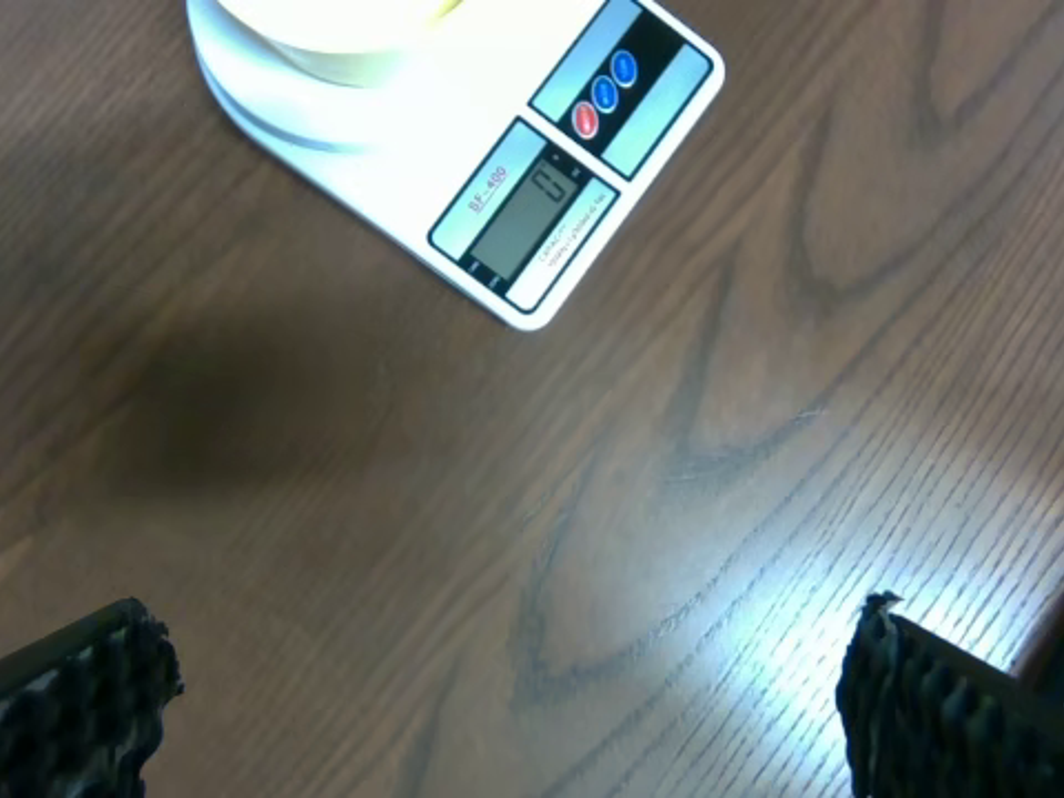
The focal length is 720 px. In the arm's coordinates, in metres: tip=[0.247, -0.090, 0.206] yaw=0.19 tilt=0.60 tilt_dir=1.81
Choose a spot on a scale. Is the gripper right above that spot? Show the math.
Scale: pixel (497, 154)
Spot straight below the gripper: (525, 547)
Gap right in the image ≈ -0.013 m
Gap up in the image ≈ 0.165 m
Image right, in the arm's axes = (cos(yaw), sin(yaw)) = (cos(0.19), sin(0.19)) = (0.982, 0.189)
Image up, in the arm's axes = (-sin(yaw), cos(yaw)) = (-0.189, 0.982)
Move = gap right * image right + gap up * image up = -0.013 * (0.982, 0.189) + 0.165 * (-0.189, 0.982) = (-0.044, 0.160) m
Target = tip + move = (0.247, -0.090) + (-0.044, 0.160) = (0.203, 0.070) m
Length of the move = sqrt((-0.044)^2 + 0.160^2) = 0.166 m
Lined up (within 0.02 m)? 0.166 >= 0.02, so no
